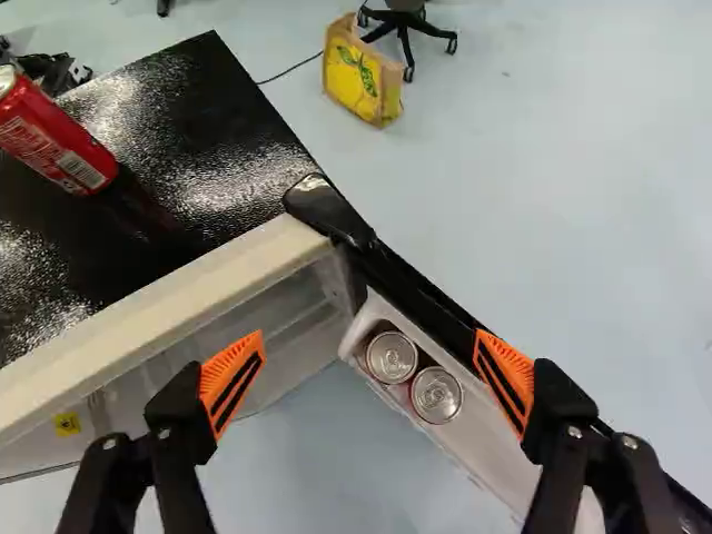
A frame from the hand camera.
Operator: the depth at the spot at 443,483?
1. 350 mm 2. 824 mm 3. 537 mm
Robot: 2
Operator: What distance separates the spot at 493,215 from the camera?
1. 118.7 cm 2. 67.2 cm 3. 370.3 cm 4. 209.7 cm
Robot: 1
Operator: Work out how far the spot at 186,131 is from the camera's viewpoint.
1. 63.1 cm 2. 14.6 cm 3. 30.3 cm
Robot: 3
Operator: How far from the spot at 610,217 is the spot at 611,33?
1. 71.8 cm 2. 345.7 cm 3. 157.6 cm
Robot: 3
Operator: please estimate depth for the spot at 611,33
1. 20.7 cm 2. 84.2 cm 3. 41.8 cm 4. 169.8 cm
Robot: 4
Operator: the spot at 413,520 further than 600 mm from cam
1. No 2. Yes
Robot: 2
